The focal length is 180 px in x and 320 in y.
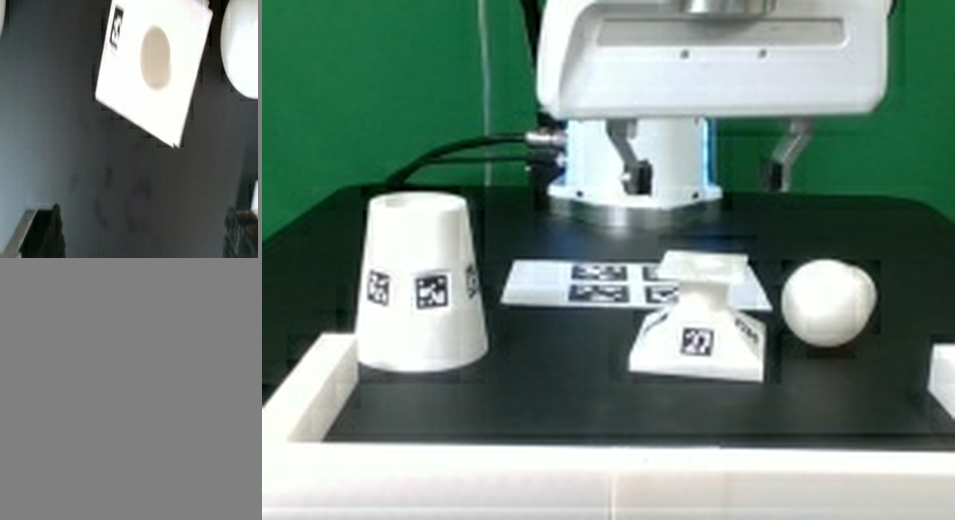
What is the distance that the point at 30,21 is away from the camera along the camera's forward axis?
0.182 meters

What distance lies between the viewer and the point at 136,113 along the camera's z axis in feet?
0.433

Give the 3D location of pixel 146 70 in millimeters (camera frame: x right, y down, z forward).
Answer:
(11, -22, 129)

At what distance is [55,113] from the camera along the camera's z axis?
19.6cm

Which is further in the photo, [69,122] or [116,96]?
[69,122]

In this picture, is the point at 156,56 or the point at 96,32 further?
the point at 96,32

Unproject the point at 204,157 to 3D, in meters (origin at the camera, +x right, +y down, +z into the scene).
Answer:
(0.082, 0.019, 0.204)

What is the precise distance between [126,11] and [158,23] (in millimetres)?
23

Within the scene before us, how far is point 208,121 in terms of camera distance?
19.8cm

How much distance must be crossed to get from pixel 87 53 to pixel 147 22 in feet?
0.274

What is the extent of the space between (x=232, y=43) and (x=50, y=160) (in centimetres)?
19.0

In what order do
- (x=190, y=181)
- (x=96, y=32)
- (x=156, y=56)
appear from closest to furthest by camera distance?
(x=156, y=56) → (x=96, y=32) → (x=190, y=181)

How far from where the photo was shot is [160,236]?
0.713 feet

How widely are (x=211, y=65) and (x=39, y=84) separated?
0.180 m

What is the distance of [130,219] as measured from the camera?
0.701 ft

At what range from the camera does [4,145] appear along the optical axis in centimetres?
20.0

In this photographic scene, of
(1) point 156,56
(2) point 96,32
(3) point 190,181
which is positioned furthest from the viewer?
(3) point 190,181

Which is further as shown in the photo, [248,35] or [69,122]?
[69,122]

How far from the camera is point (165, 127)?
0.133 metres

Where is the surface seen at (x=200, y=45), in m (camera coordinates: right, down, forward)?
(0.048, -0.032, 0.126)

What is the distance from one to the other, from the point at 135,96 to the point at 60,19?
10.2 cm

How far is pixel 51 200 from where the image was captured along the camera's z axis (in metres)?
0.209
